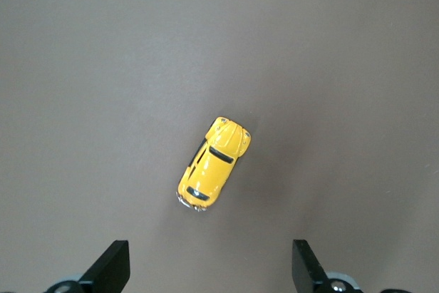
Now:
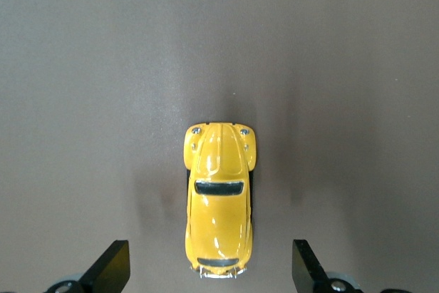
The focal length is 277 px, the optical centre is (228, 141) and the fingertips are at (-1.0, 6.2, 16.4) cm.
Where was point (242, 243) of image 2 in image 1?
[215, 191]
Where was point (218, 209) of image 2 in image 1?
[215, 165]
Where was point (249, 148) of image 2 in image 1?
[245, 144]
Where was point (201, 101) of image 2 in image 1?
[231, 106]
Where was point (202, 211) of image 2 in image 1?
[206, 162]
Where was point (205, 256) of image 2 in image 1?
[193, 186]
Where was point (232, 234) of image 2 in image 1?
[215, 182]
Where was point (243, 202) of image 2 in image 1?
[229, 168]
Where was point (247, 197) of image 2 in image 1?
[231, 168]
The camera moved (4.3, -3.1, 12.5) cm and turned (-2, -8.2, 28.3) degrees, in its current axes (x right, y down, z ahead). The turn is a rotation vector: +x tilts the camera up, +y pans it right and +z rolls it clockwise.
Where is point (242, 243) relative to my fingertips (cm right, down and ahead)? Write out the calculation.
Same point in image 1: (215, 191)
Lens distortion: small
With the camera's turn undone = (215, 191) rotated by (2, 8.2, -28.3) degrees = (276, 172)
Shift in y = 172 - 243 = -71 px
Pixels from centre = 172 - 141 = 31 px
Depth = (focal length * move down - pixels from centre * move ahead) / shift = (277 * (-3.1) - 31 * 12.5) / (-71) = (-858.7 - 387.5) / (-71) = -1246.2 / (-71) = 17.6 cm
Right of the camera = (x - centre x) * depth / focal length = (242 - 228) * 17.6 / 277 = 0.9 cm
Down from the camera = (y - centre y) * depth / focal length = (243 - 141) * 17.6 / 277 = 6.5 cm
From the fingertips = (right, down, depth) - fingertips = (0.9, 6.5, 17.6) - (-1.0, 6.2, 16.4) = (1.9, 0.3, 1.2) cm
Between the fingers? maybe
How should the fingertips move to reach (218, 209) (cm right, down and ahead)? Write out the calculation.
Same point in image 1: (215, 165)
Lens distortion: small
With the camera's turn undone = (215, 165) rotated by (2, 8.2, -28.3) degrees = (264, 149)
Shift in y = 149 - 209 = -60 px
Pixels from centre = 149 - 141 = 8 px
Depth = (focal length * move down - pixels from centre * move ahead) / shift = (277 * (-3.1) - 8 * 12.5) / (-60) = (-858.7 - 100) / (-60) = -958.7 / (-60) = 16.0 cm
Right of the camera = (x - centre x) * depth / focal length = (218 - 228) * 16.0 / 277 = -0.6 cm
Down from the camera = (y - centre y) * depth / focal length = (209 - 141) * 16.0 / 277 = 3.9 cm
From the fingertips = (right, down, depth) - fingertips = (-0.6, 3.9, 16.0) - (-1.0, 6.2, 16.4) = (0.4, -2.3, -0.4) cm
Between the fingers? no
